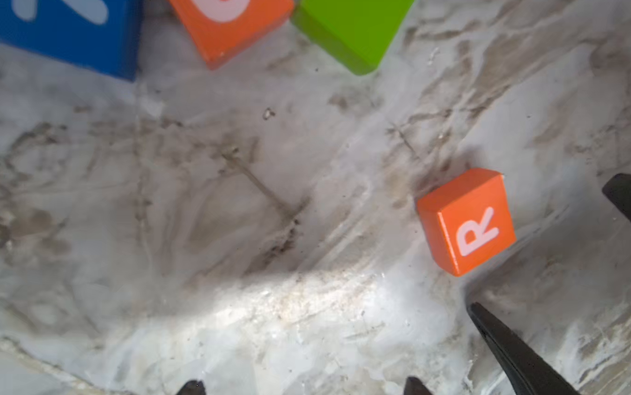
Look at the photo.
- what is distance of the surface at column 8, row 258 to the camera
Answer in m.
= 0.096
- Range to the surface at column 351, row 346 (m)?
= 0.138
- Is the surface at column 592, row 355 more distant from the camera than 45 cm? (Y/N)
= N
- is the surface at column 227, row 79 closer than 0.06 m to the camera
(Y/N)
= N
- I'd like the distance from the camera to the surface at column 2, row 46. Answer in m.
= 0.086
